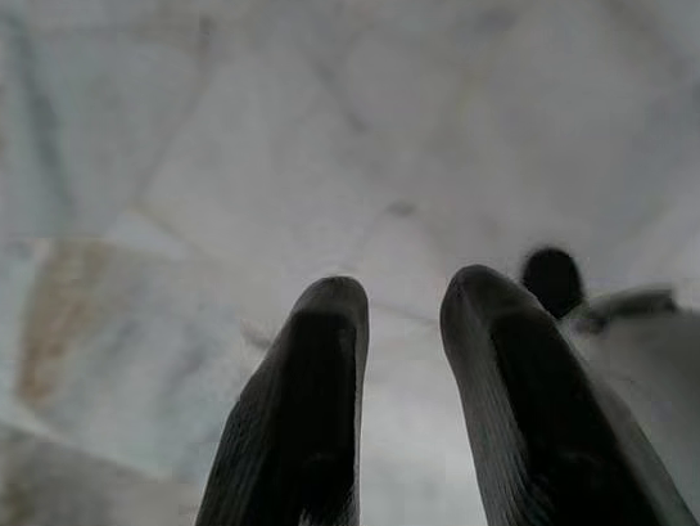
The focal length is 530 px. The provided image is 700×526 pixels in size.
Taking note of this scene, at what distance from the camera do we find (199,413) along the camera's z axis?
2.655 ft

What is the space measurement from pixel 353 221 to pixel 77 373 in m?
0.54

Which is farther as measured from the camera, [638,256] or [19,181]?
[19,181]

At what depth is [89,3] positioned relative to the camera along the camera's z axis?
0.86 meters

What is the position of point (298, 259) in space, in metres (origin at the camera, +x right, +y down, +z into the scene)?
(-0.072, -0.006, 0.736)

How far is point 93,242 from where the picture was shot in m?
0.86

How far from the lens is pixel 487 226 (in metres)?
0.65

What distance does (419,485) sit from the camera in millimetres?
685

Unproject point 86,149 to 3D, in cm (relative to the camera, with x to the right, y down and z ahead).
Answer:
(-43.3, -18.6, 86.3)

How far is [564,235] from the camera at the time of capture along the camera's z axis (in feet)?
2.04

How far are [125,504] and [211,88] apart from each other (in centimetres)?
68.4

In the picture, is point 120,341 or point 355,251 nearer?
point 355,251

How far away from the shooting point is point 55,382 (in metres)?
0.89

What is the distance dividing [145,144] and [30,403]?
1.588 ft

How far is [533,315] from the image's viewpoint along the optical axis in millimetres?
75

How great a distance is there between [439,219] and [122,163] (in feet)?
1.73

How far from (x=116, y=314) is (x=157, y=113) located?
1.076 ft

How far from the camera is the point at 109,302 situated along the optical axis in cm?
85.2

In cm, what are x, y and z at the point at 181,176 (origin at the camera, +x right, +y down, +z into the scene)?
(-26.2, -13.5, 81.8)

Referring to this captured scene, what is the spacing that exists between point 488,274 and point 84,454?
37.97 inches

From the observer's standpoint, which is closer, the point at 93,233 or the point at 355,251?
the point at 355,251
